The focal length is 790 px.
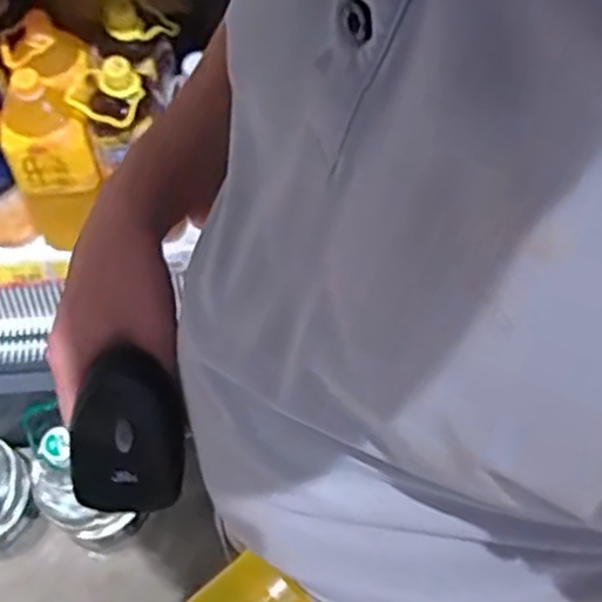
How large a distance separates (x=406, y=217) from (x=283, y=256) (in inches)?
3.53

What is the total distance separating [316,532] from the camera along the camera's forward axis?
362mm

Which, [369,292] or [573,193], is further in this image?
[369,292]

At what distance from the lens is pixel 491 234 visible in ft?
0.661

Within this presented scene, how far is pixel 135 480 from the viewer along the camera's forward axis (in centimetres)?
43.8

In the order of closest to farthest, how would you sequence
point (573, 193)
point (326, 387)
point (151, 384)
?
point (573, 193) < point (326, 387) < point (151, 384)

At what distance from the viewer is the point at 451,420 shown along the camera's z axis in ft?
0.753

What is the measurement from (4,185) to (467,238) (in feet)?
3.334

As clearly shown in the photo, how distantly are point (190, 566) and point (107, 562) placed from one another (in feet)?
0.656

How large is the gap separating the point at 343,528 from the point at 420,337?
0.156 m

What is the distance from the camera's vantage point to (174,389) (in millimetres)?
453

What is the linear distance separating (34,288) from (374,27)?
1.113 meters

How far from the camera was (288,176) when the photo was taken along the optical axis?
0.304 m

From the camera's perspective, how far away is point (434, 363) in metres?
0.226

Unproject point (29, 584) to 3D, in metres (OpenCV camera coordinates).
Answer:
(-0.501, 0.527, 1.403)

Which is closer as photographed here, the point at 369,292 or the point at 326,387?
the point at 369,292

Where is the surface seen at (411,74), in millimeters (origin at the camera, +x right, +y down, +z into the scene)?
(29, -59, 222)

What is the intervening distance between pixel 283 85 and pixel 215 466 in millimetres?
192

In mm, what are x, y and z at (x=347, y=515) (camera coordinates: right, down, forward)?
(21, 96, 347)

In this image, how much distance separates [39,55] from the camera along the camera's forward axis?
40.42 inches

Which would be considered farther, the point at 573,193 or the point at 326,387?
the point at 326,387

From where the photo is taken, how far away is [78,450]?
0.428m

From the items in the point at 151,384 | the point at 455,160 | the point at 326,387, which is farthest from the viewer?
the point at 151,384
